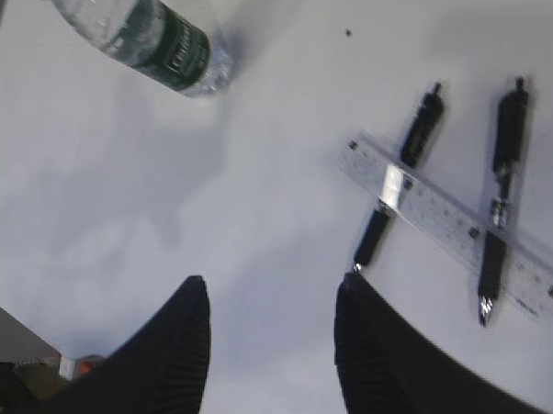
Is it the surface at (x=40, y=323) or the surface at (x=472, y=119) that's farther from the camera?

surface at (x=40, y=323)

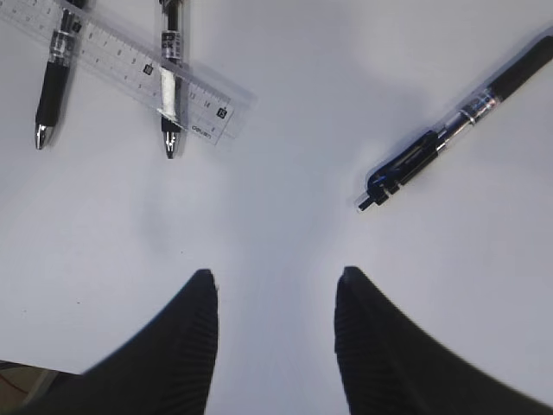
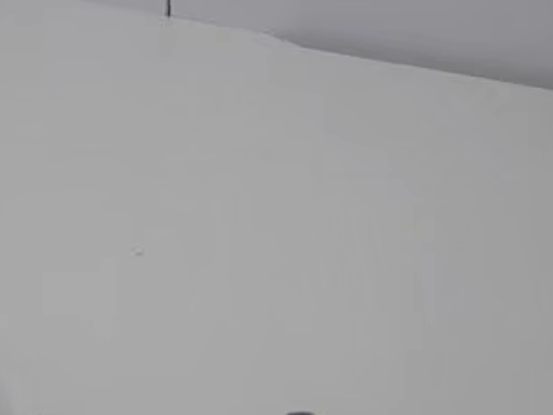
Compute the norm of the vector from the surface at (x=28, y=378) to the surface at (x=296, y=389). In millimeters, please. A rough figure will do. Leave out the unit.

130

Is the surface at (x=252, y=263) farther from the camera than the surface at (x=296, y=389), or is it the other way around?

surface at (x=252, y=263)

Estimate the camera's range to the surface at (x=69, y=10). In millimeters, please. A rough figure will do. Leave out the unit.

964

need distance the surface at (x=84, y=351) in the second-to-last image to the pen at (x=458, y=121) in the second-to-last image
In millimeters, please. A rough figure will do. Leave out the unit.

274

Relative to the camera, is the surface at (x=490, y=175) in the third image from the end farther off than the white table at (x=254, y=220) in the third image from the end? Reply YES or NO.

NO.

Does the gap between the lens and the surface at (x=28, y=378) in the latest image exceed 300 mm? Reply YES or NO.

YES.

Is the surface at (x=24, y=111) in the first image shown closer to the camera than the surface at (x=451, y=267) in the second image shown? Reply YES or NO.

NO.

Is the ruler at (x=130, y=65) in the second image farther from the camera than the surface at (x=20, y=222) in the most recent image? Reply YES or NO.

NO.

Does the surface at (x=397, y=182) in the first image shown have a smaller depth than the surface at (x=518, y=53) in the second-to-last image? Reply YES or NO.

NO.

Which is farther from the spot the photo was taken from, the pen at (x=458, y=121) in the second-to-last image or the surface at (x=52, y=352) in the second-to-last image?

surface at (x=52, y=352) in the second-to-last image

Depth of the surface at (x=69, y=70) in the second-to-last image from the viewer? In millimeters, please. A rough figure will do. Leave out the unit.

261

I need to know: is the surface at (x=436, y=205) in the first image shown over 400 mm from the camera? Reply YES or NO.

NO.

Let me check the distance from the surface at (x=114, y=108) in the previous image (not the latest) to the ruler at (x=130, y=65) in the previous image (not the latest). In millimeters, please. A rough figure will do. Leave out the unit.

32

